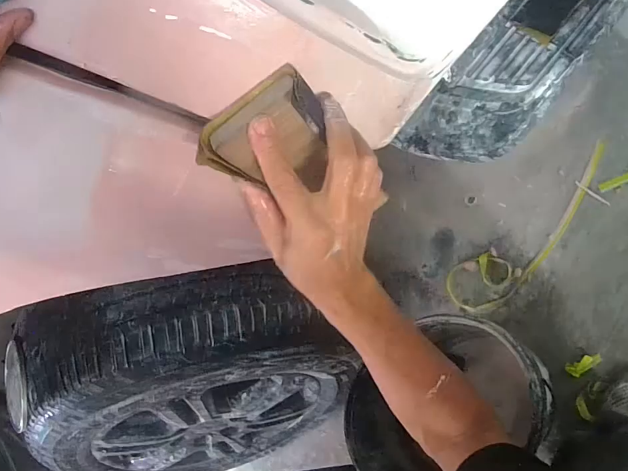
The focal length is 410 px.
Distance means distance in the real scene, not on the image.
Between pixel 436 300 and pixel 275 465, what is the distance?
69.9cm

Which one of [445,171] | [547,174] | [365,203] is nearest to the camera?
[365,203]

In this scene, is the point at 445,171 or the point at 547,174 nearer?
the point at 547,174

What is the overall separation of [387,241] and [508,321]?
36.1 cm

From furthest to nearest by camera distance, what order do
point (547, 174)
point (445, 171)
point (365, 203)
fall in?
1. point (445, 171)
2. point (547, 174)
3. point (365, 203)

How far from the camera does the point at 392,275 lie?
0.965 m

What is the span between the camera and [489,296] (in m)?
0.800

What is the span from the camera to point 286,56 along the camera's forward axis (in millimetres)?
260

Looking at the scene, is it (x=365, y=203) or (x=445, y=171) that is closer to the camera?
(x=365, y=203)

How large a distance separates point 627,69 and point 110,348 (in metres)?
1.083

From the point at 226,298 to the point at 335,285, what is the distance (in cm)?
26.0

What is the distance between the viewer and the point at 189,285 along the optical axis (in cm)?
53.5

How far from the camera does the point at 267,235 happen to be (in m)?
0.326

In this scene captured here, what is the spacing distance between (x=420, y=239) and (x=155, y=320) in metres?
0.650

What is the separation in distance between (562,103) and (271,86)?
2.622ft

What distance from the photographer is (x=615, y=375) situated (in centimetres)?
56.3

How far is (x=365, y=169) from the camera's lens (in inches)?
11.93

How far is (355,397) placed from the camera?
0.608m

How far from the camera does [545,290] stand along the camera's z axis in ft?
2.349

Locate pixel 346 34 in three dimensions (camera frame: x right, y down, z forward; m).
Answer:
(0.024, -0.150, 0.278)

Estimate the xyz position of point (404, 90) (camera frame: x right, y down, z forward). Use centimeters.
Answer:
(8.9, -14.0, 37.3)

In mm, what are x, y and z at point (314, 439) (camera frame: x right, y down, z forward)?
(-3, 537, 976)
